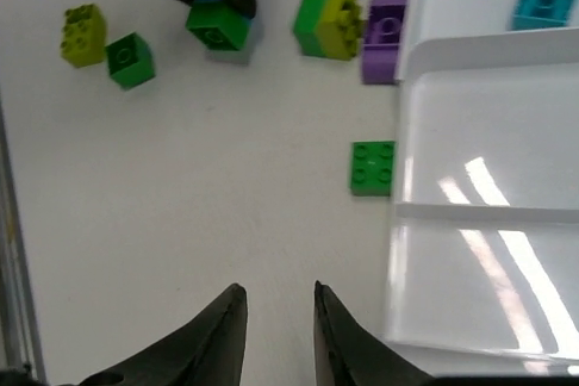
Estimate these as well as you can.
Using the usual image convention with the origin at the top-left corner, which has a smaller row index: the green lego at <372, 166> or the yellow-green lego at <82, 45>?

The yellow-green lego

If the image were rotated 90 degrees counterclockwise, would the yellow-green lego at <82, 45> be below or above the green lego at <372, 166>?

Below

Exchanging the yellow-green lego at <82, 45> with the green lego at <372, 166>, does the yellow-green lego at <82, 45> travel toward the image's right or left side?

Right

